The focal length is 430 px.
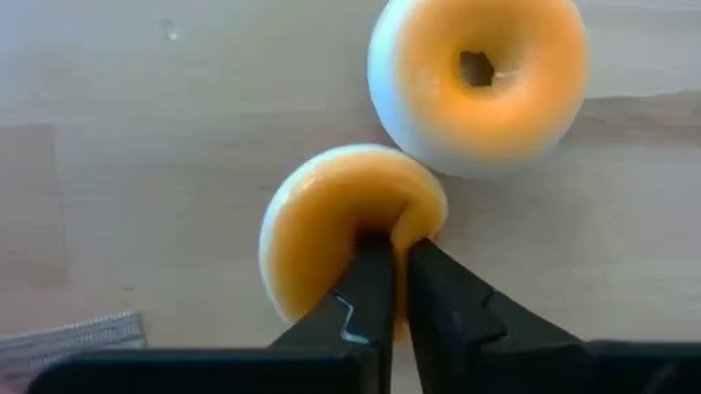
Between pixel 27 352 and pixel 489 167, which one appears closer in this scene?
pixel 489 167

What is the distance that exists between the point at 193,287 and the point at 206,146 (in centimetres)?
3.8

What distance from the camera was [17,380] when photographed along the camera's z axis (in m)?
0.122

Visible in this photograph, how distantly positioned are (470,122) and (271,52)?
0.053 meters

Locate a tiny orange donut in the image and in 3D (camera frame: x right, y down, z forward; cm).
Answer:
(328, 215), at (-0.5, 0.4, 10.0)

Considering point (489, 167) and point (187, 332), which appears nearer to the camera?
point (489, 167)

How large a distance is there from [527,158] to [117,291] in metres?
0.109

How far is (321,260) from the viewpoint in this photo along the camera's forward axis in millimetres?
101

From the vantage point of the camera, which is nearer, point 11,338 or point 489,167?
point 489,167

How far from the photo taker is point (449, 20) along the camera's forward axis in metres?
0.088

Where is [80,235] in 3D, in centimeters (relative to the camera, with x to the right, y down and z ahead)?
(-7.1, 1.0, 11.6)

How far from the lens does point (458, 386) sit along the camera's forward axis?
67mm

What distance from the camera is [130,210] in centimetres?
11.5

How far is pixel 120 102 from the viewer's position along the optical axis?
11.1 cm

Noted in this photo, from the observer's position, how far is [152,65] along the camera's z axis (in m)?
0.110

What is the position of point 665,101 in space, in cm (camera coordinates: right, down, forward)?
(8.1, -2.5, 10.7)

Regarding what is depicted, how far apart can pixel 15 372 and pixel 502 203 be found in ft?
0.457

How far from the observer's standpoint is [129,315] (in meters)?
0.118
